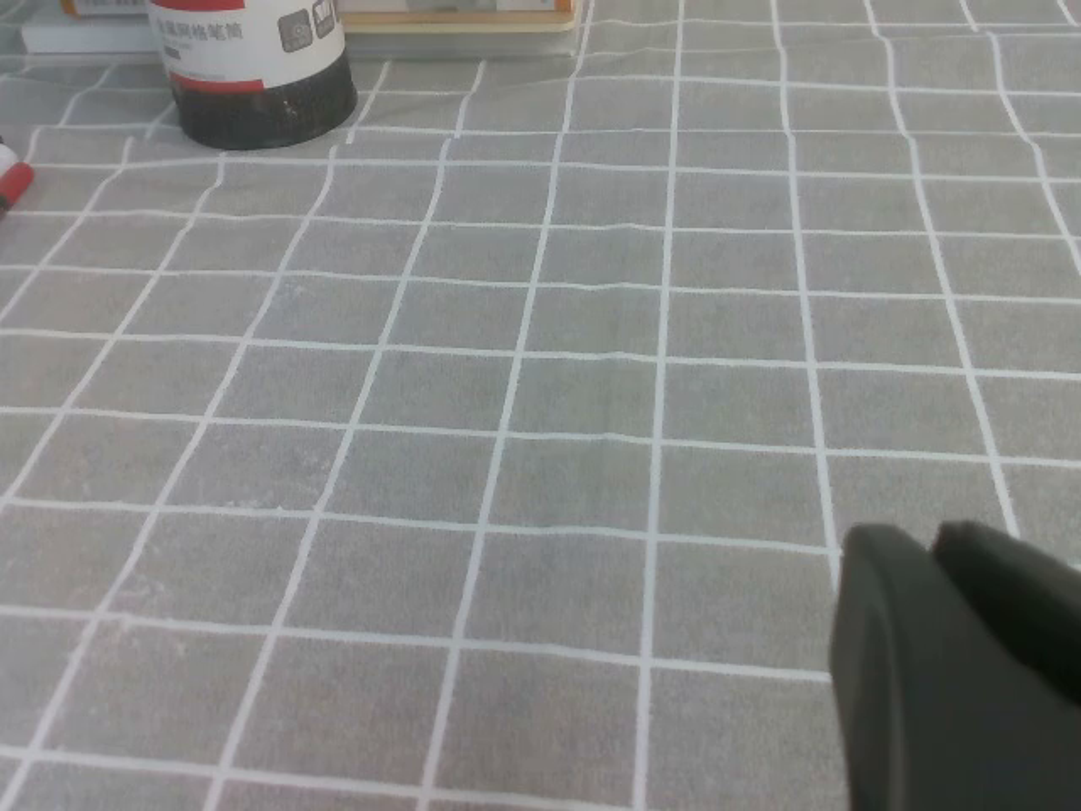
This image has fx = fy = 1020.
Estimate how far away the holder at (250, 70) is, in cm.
44.9
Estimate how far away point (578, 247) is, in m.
0.394
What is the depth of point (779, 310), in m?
0.358
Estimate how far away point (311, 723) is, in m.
0.250
